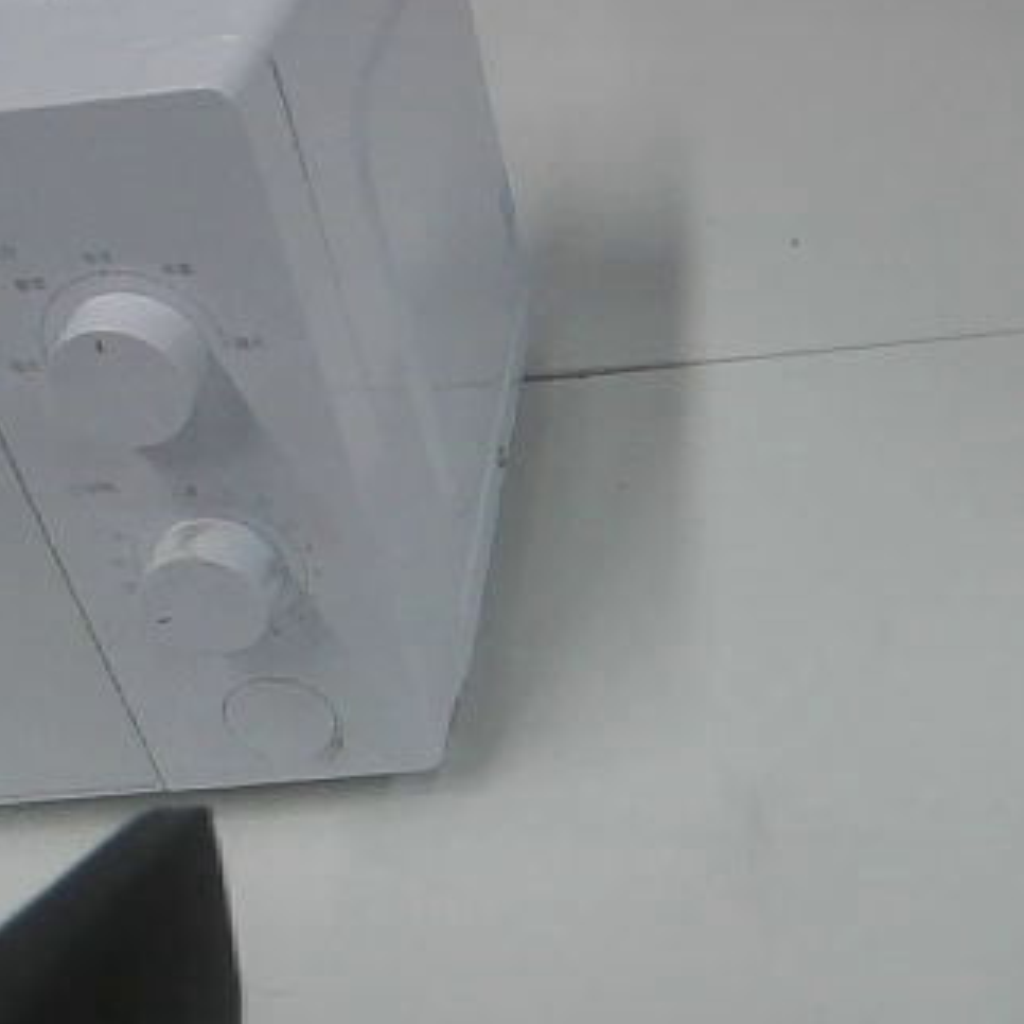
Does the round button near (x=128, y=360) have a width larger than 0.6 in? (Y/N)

Y.

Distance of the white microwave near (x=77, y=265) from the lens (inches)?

15.6 in.

